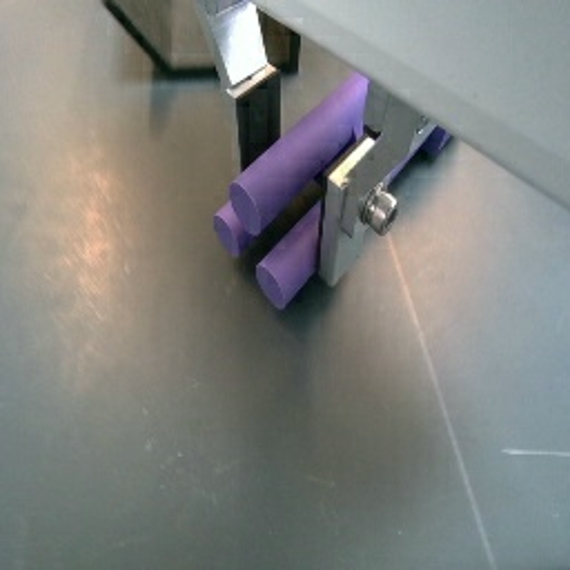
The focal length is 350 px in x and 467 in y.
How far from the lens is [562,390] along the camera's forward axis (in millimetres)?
133

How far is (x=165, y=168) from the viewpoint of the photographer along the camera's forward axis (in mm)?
175

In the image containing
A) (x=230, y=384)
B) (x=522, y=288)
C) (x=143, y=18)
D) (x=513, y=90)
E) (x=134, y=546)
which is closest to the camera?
(x=513, y=90)

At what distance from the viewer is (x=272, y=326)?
139 mm

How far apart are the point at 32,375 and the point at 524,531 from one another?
174 mm

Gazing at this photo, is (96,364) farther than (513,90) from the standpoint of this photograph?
Yes

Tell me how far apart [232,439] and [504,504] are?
92 millimetres

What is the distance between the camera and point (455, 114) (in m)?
0.07

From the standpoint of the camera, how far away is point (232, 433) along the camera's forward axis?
0.12m

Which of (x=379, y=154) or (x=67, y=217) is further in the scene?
(x=67, y=217)

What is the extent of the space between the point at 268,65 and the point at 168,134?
6.9 centimetres

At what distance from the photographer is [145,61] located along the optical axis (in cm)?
21.5

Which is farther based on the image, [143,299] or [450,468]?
[143,299]

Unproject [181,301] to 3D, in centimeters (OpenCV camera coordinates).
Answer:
(-4.0, 0.5, 14.2)

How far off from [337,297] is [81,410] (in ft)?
0.33

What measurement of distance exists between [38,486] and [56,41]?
209mm

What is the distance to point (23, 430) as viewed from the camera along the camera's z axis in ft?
0.39

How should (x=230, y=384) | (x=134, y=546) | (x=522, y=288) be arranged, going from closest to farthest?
1. (x=134, y=546)
2. (x=230, y=384)
3. (x=522, y=288)

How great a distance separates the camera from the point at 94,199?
0.16 metres

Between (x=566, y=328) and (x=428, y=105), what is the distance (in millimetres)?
127

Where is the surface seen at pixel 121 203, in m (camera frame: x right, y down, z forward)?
(-0.074, -0.029, 0.164)

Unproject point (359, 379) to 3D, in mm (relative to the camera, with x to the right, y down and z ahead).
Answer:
(31, 27, 131)

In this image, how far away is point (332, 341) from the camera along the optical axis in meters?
0.14
